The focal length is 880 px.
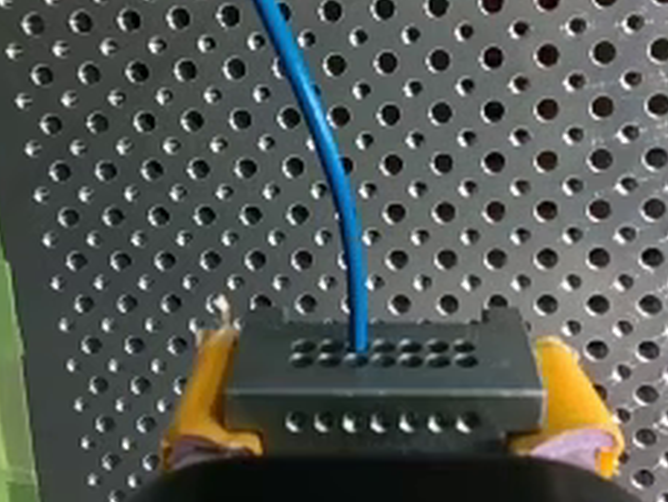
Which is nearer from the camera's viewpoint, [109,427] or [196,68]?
[196,68]

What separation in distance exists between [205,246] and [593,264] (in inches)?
6.32

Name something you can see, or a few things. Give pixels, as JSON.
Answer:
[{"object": "dark connector", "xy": [386, 377]}]

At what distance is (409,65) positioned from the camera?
33.2cm

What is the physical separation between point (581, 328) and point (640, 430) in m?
0.055

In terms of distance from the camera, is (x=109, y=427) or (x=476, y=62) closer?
(x=476, y=62)

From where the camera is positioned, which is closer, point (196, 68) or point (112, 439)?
point (196, 68)

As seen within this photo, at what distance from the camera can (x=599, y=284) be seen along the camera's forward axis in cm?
34.8

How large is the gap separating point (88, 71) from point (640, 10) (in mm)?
215

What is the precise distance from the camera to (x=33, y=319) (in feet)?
1.319

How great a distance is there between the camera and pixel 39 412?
0.419 metres

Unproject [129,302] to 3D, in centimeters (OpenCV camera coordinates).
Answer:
(-9.0, 2.3, 39.3)

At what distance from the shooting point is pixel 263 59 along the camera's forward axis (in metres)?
0.341

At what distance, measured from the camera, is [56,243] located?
386 mm

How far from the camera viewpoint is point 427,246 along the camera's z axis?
0.356 meters

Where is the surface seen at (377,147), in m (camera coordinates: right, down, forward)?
(0.017, -0.041, 0.345)

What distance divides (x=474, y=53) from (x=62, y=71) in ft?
0.540

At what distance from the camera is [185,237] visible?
37.7cm
